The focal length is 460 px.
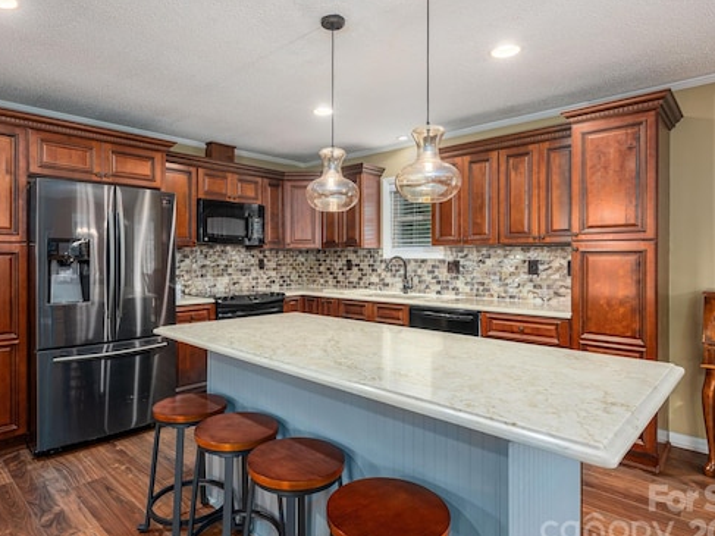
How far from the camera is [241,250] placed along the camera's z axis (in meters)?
5.13

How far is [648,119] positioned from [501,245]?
58.8 inches

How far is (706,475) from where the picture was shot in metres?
2.94

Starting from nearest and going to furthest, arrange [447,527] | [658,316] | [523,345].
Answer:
[447,527], [523,345], [658,316]

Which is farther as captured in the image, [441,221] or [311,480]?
[441,221]

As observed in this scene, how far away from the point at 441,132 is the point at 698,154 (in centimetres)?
232

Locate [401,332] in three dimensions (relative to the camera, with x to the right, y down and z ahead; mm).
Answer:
(218, 327, 2344)

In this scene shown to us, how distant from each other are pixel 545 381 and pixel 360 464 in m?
0.77

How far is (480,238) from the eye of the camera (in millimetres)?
4002

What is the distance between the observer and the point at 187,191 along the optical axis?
4.30 meters

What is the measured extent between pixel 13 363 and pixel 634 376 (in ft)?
11.8

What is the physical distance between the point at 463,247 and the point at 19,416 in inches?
151

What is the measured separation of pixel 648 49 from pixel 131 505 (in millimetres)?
3886

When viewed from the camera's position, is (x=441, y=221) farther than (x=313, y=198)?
Yes

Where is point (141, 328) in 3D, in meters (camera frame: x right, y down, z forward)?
(-1.66, 0.46, 3.41)

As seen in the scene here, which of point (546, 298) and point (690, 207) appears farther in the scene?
point (546, 298)

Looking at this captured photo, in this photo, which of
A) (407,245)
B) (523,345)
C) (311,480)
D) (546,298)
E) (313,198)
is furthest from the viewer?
(407,245)

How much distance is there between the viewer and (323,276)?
571cm

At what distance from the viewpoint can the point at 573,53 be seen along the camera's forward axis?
276 centimetres

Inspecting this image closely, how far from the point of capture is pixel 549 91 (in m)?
3.42

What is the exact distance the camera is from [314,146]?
195 inches

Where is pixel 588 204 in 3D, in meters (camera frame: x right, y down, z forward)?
(1.58, -0.44, 3.22)

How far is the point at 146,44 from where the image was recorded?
8.14 feet
